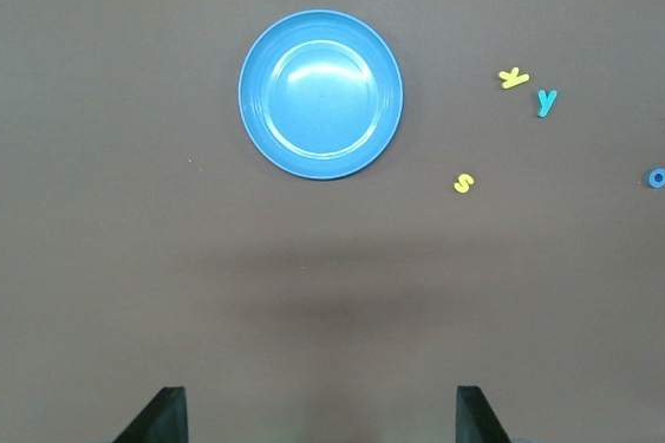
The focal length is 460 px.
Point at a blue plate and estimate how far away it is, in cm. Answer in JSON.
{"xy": [320, 89], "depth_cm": 56.3}
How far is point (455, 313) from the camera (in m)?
0.632
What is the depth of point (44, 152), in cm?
58.5
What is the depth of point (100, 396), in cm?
66.1
